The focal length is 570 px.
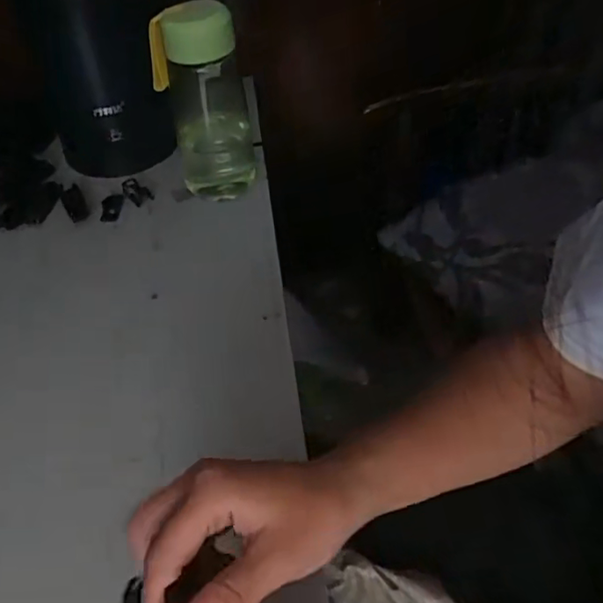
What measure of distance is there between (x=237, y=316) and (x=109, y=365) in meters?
0.117

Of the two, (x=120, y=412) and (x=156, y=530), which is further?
(x=120, y=412)

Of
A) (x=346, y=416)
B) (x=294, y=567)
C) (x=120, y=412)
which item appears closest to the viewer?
(x=294, y=567)

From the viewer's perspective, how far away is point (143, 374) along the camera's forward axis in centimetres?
45.2

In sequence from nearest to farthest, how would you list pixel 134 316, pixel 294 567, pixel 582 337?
pixel 294 567 → pixel 582 337 → pixel 134 316

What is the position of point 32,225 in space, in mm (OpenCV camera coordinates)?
(-305, -85, 592)

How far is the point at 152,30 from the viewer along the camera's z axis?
1.560 ft

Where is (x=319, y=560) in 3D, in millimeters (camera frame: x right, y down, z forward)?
(5, 120, 284)

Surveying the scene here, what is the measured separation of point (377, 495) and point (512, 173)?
59.9 centimetres

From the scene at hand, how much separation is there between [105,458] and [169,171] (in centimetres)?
34.5

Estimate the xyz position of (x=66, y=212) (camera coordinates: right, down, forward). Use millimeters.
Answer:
(-262, -98, 586)

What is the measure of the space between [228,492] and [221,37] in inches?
15.16

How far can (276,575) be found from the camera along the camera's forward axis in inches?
10.65

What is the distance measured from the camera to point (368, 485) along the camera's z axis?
30.7 centimetres

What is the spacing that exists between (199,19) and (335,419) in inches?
25.29

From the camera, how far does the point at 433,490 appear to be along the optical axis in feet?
1.179

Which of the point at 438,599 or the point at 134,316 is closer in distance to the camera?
the point at 438,599

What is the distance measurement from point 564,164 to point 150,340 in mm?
581

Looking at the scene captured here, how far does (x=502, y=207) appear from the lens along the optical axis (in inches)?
30.19

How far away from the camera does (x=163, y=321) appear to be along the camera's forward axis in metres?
0.486

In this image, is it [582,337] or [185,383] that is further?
[185,383]

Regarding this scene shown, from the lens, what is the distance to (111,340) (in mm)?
460

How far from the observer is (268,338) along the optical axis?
48.1 centimetres
